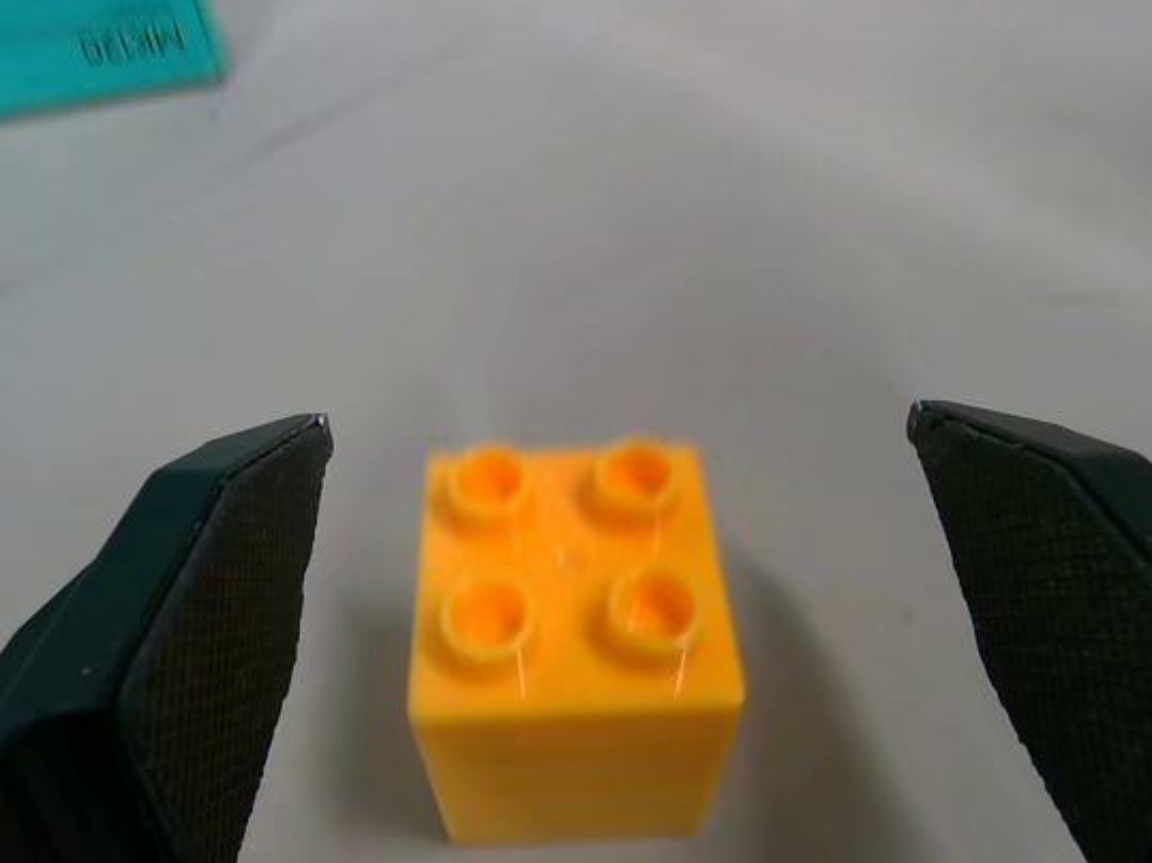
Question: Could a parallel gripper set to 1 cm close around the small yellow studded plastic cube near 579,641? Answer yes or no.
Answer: no

